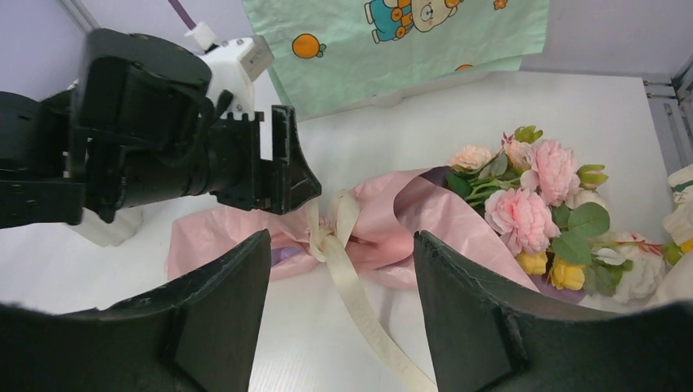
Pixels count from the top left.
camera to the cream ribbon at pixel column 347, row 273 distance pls ~34.3 cm
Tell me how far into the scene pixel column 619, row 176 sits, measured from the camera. ~47.0 cm
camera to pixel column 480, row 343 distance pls ~7.6 cm
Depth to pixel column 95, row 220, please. ~46.2 cm
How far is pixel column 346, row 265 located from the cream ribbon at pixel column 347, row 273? ~0.9 cm
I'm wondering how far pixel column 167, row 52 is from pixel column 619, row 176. ~54.4 cm
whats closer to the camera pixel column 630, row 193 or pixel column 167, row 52 pixel column 167, row 52
